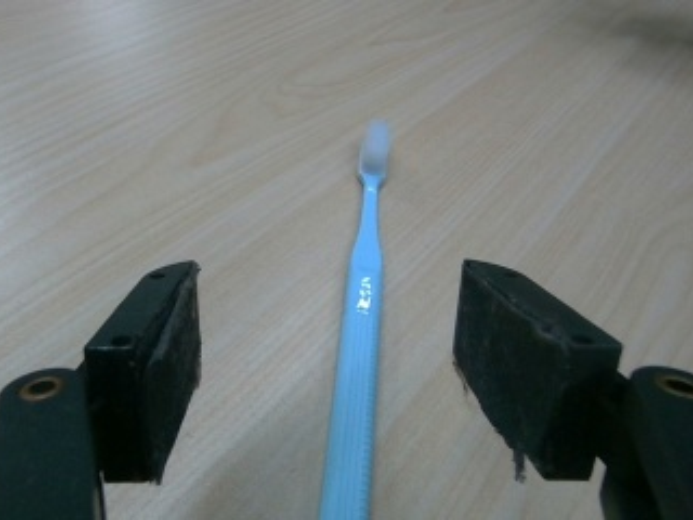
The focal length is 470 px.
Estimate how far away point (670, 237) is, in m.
0.203
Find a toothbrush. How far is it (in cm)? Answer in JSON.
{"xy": [351, 434], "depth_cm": 13.5}
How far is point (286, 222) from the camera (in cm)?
19.3
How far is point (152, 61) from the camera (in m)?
0.267
